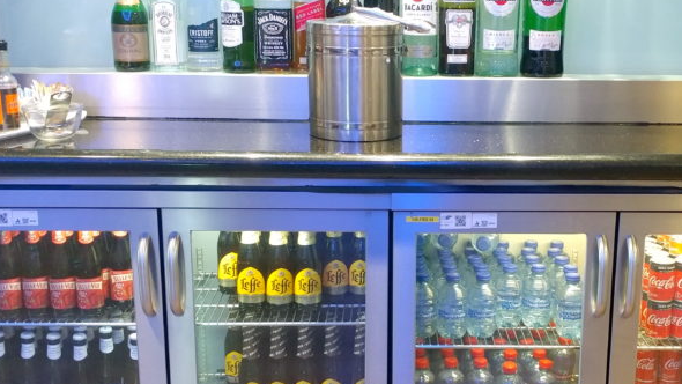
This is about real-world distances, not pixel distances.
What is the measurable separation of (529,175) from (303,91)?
2.27 ft

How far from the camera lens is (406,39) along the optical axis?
7.01ft

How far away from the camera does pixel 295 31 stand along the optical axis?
7.13ft

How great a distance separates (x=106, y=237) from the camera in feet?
6.18

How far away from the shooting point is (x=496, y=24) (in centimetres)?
213

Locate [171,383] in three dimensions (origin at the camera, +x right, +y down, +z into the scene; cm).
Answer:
(-34, 39, 184)

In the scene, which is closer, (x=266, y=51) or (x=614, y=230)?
(x=614, y=230)

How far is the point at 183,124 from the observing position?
2126 mm

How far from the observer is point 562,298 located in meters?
1.86

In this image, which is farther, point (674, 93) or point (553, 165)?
point (674, 93)

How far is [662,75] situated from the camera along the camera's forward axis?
7.36ft

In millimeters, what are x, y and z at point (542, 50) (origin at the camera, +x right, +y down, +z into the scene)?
(484, -341, 2105)

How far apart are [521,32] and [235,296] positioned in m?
0.94

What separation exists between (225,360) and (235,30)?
0.77 metres

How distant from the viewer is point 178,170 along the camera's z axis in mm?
1703

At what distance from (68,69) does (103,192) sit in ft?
2.16

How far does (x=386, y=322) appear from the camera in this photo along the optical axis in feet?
5.82

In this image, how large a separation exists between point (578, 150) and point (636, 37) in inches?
26.2

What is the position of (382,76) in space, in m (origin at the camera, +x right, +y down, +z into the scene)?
(0.09, -0.24, 1.83)

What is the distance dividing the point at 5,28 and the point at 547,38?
1331 millimetres

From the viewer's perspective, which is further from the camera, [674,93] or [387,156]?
[674,93]
